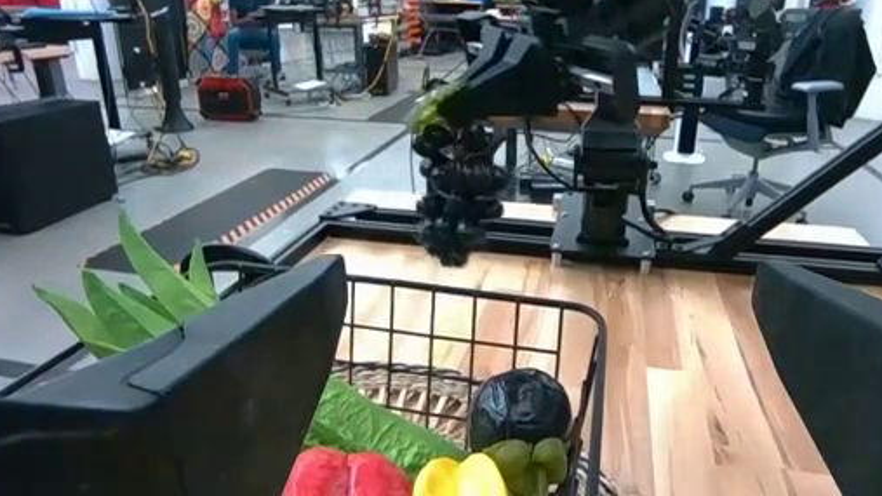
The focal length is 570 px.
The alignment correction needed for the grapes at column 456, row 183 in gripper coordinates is 0.05 m to the left and 0.07 m down.
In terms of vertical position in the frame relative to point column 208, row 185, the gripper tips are further down.
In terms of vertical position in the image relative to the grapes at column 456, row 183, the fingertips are further down.
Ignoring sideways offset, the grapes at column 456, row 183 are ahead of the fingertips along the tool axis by 0.26 m.
